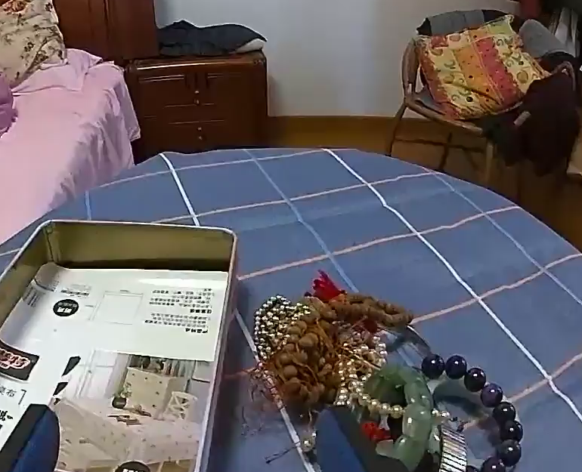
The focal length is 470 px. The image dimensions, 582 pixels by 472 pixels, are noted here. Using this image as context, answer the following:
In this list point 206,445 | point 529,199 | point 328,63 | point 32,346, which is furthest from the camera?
point 328,63

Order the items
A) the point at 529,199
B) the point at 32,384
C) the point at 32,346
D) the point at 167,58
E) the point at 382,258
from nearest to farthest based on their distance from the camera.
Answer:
the point at 32,384 → the point at 32,346 → the point at 382,258 → the point at 167,58 → the point at 529,199

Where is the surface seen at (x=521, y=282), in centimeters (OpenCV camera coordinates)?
(19.8, 3.3, 36.1)

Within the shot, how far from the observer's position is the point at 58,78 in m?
1.39

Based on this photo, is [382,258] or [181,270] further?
[382,258]

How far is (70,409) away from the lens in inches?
8.86

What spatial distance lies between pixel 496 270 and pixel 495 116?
3.689ft

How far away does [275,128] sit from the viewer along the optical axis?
2.19 meters

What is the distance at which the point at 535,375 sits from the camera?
0.28 metres

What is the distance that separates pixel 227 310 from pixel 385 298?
0.442 ft

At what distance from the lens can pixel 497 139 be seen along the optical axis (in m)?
1.27

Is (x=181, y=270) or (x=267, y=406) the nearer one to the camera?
(x=267, y=406)

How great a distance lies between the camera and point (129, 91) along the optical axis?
5.329 ft

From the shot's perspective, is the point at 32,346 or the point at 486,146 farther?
the point at 486,146

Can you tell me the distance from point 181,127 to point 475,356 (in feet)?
5.30

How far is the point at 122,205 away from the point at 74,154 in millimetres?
666

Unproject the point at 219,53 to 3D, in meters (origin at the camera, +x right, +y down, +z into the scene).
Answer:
(-0.248, -0.719, 1.713)

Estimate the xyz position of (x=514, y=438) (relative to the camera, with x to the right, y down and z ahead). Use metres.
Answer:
(0.122, 0.098, 0.207)

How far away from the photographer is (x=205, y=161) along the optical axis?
1.612 feet

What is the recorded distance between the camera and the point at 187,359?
0.888ft

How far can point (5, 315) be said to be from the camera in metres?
0.26

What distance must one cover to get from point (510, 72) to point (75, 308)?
58.15 inches

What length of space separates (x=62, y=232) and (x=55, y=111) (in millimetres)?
1054
